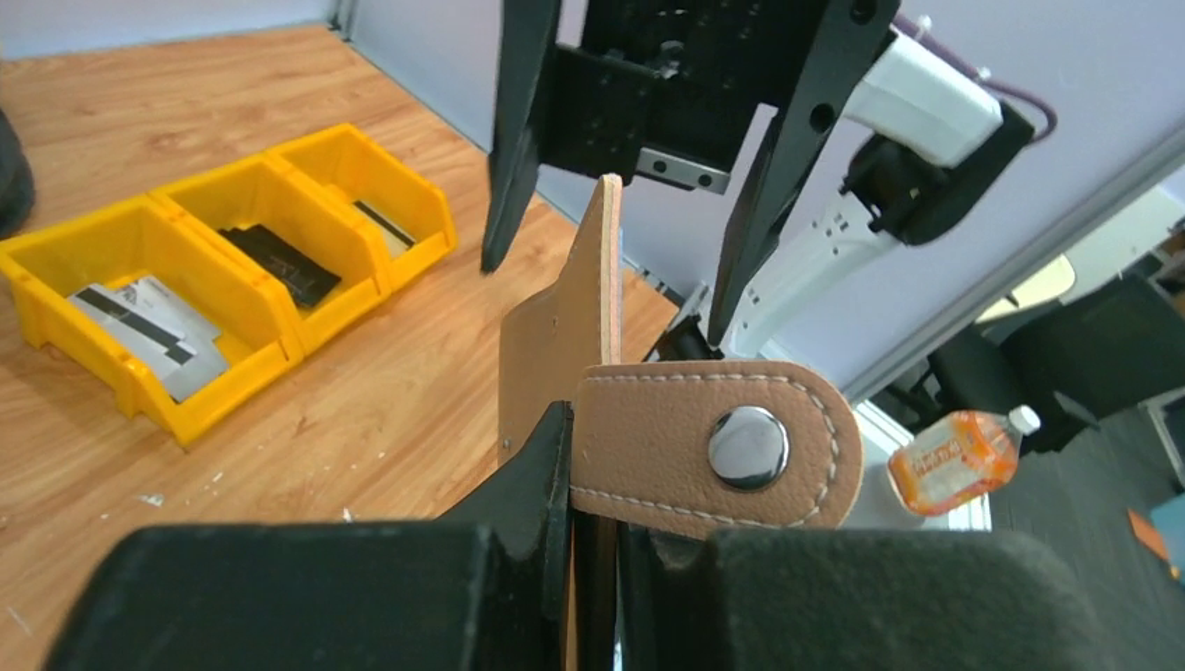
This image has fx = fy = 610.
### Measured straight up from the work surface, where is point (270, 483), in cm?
Its height is 0.0 cm.

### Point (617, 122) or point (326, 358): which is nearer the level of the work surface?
Point (326, 358) is lower.

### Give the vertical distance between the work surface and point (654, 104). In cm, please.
Its height is 41.6 cm.

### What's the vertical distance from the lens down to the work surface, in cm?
It's 50.2 cm up.

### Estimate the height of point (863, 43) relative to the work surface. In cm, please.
It's 47.4 cm up.

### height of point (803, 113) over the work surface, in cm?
Its height is 45.0 cm.

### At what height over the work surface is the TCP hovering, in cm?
I'd estimate 39.4 cm.

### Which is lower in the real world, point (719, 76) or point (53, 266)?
Point (53, 266) is lower.

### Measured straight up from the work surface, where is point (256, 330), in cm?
Its height is 3.4 cm.

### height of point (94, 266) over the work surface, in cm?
It's 2.9 cm up.

